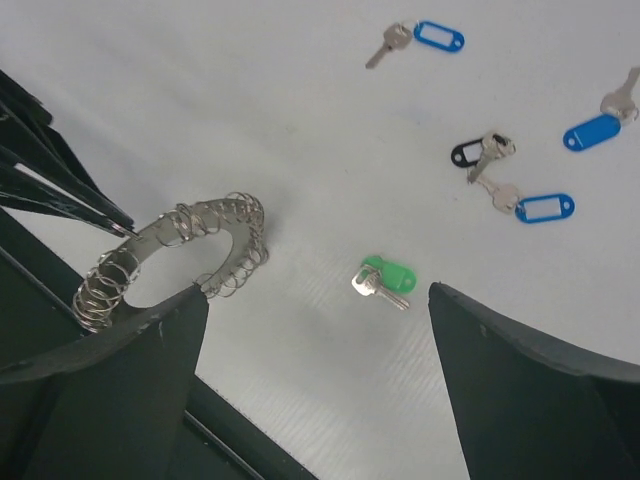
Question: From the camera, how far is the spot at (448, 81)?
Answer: 35.6 centimeters or so.

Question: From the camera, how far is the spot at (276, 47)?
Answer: 37.9 centimeters or so.

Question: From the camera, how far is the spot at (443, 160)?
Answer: 34.6 centimeters or so.

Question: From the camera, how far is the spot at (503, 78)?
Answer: 35.1 centimeters or so.

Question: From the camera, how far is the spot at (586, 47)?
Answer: 34.7 centimeters or so.

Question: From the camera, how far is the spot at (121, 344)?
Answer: 8.6 centimeters or so.

